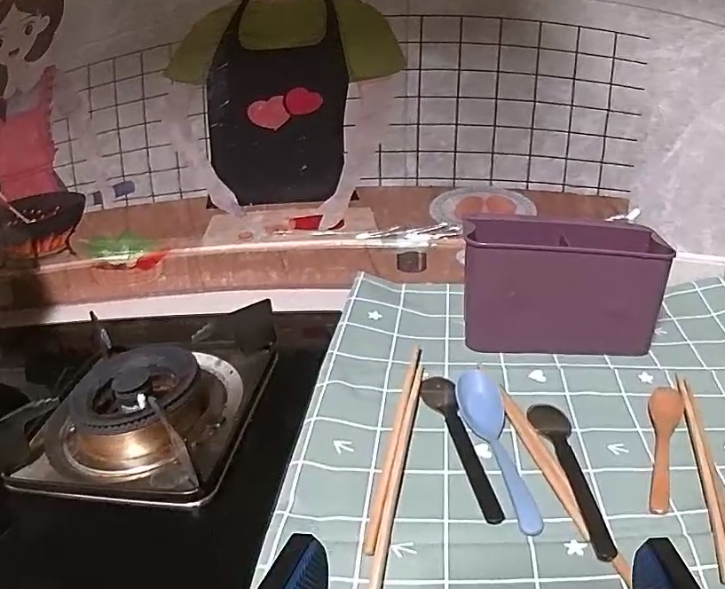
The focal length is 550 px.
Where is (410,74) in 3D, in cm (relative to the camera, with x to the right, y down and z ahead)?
(4.1, -23.8, 55.3)

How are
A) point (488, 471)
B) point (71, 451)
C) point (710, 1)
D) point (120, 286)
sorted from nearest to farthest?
point (488, 471) < point (71, 451) < point (710, 1) < point (120, 286)

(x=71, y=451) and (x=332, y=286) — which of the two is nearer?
(x=71, y=451)

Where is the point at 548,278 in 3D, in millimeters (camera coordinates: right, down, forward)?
(158, -16, 449)

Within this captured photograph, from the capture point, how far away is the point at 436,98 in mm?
560

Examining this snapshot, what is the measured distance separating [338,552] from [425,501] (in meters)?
0.067

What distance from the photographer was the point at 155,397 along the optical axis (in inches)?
15.64

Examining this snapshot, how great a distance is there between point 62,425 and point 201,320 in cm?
21.1

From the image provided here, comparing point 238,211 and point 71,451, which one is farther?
point 238,211

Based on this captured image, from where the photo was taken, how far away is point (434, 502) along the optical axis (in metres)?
0.320

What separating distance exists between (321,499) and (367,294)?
0.938 feet

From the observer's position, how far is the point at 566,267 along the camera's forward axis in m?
0.441

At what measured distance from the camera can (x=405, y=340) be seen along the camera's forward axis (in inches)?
20.44

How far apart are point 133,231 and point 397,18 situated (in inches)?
15.95

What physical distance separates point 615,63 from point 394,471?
475 millimetres

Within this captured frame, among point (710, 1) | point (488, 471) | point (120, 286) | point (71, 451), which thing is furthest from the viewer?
point (120, 286)

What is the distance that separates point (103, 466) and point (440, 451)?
25.4cm

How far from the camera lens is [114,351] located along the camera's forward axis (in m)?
0.520

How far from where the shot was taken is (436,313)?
1.868ft

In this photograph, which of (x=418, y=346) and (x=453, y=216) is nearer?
(x=418, y=346)

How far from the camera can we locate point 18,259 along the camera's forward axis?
2.310 feet

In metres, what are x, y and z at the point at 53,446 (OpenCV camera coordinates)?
(-0.261, 0.108, 0.387)

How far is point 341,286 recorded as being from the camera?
0.644m
